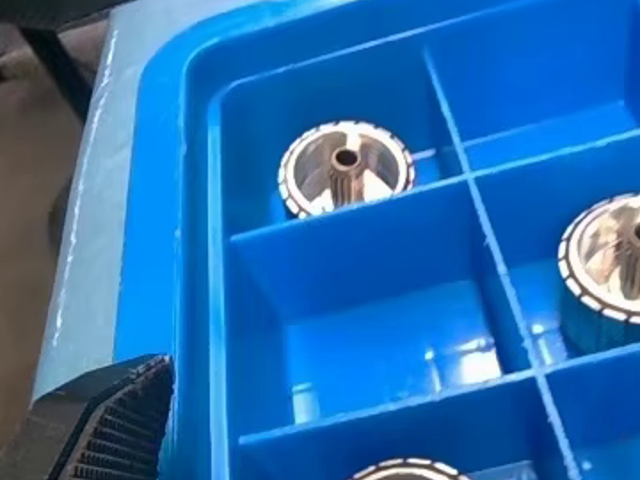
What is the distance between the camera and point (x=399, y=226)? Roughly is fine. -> 16 centimetres
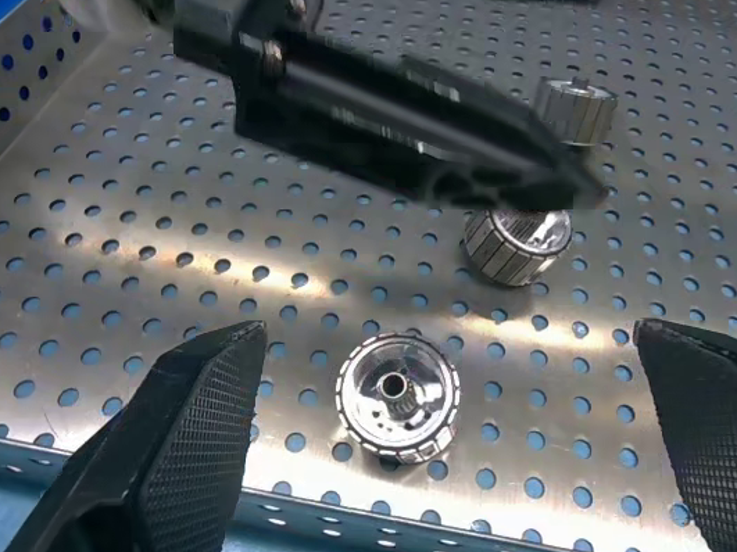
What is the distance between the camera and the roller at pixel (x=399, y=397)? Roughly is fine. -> 16 centimetres
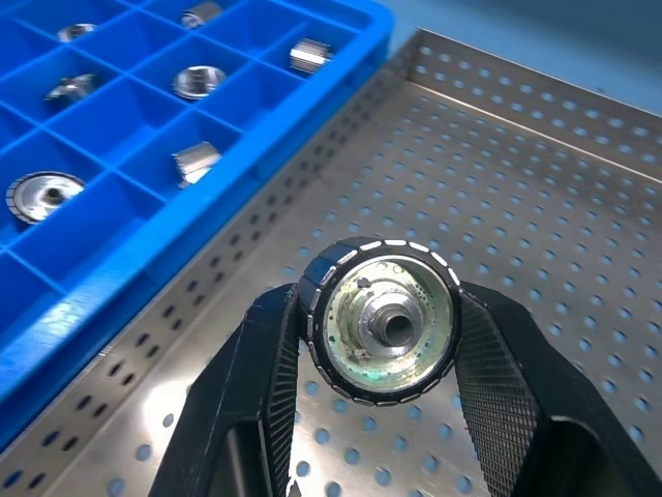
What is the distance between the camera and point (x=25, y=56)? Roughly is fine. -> 29 centimetres
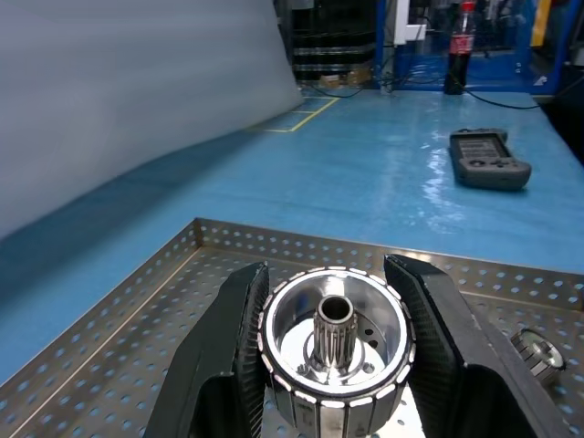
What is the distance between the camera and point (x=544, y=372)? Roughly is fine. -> 23 centimetres
